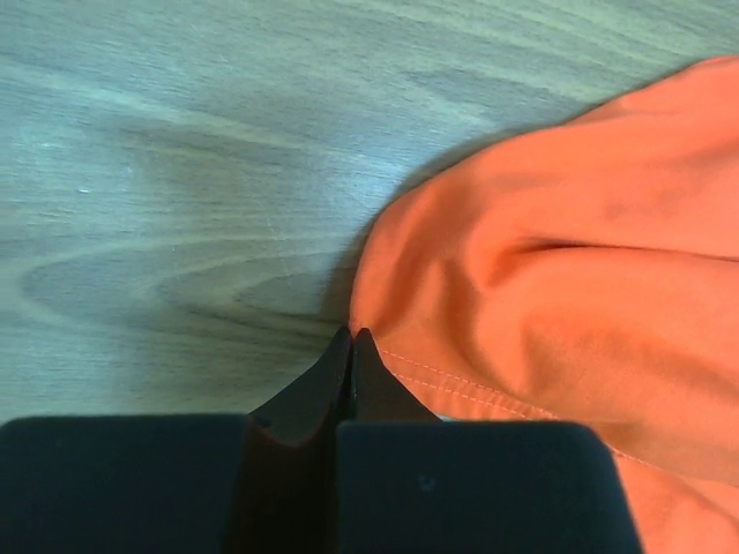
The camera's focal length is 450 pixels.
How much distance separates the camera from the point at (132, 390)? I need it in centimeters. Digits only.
13.8
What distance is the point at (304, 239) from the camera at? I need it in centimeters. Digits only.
14.4
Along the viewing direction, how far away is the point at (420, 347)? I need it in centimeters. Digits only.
15.7
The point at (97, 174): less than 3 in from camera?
No
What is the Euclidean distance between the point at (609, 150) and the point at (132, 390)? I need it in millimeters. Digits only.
181
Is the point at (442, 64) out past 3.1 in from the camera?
Yes
